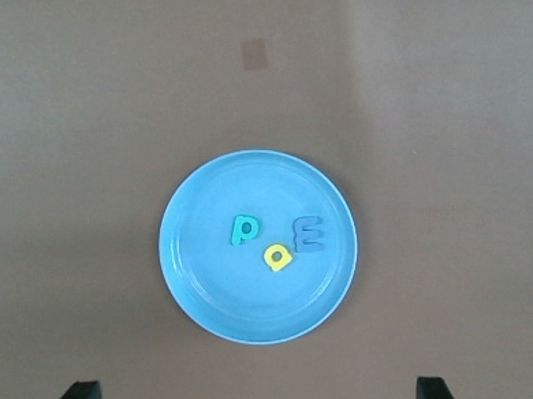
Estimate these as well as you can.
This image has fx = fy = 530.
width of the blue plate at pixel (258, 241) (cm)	20
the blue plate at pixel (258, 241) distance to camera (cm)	55
